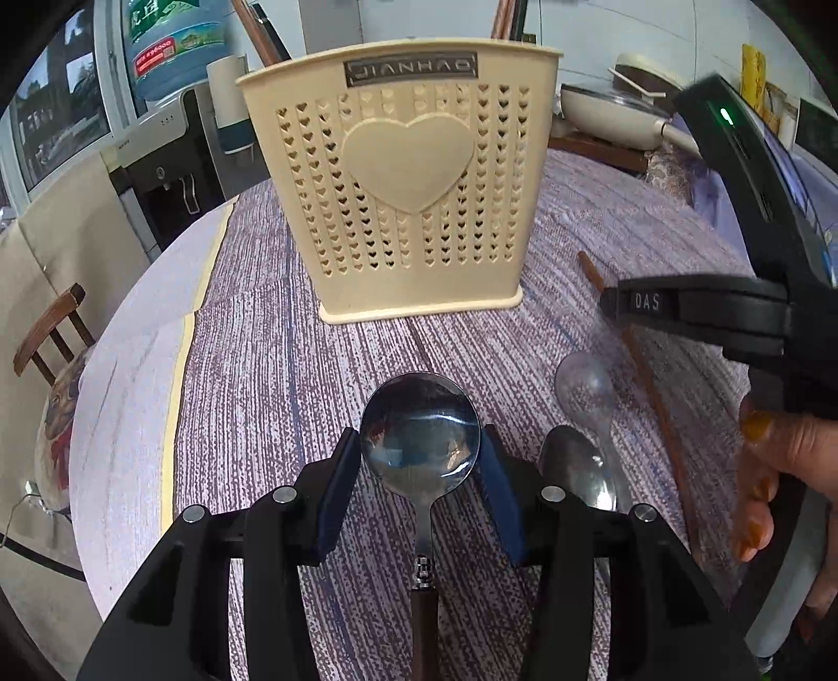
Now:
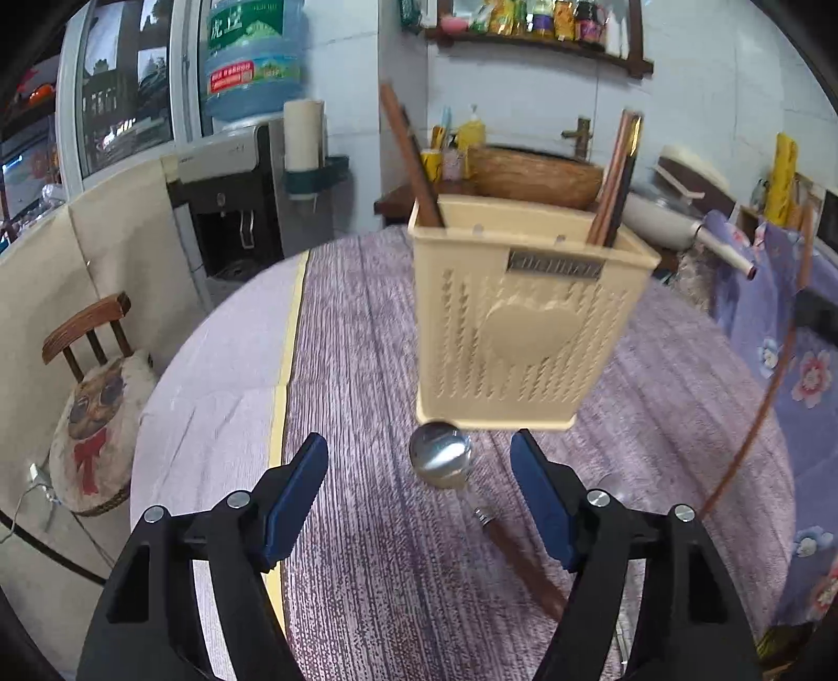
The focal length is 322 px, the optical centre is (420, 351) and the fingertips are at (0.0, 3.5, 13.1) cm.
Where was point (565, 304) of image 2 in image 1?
[441, 113]
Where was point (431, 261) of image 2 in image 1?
[260, 103]
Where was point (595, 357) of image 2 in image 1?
[516, 191]
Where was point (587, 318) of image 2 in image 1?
[481, 130]
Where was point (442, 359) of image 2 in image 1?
[311, 224]
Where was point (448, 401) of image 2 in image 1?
[343, 282]
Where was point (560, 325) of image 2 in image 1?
[445, 142]
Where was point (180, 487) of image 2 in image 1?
[101, 439]
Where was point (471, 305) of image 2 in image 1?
[320, 143]
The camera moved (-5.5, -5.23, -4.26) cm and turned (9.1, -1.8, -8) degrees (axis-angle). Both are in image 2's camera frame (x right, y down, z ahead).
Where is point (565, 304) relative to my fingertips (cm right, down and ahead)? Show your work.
In image 1: (441, 113)
Lens distortion: too large to triangulate
Depth by eye ≈ 16.2 cm
Right of the camera ≈ 7.9 cm
Down from the camera ≈ -2.6 cm
Offset = (right, down, depth) - fingertips = (7.9, -2.6, 16.2) - (0.0, 3.5, 13.1) = (7.9, -6.1, 3.1) cm
Would the fingertips close on that exact spot? no
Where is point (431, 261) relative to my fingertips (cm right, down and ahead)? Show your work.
In image 1: (260, 103)
Lens distortion: too large to triangulate
Depth by eye ≈ 15.2 cm
Right of the camera ≈ 0.6 cm
Down from the camera ≈ -4.4 cm
Offset = (right, down, depth) - fingertips = (0.6, -4.4, 15.2) - (0.0, 3.5, 13.1) = (0.6, -7.9, 2.1) cm
Would the fingertips close on that exact spot? no
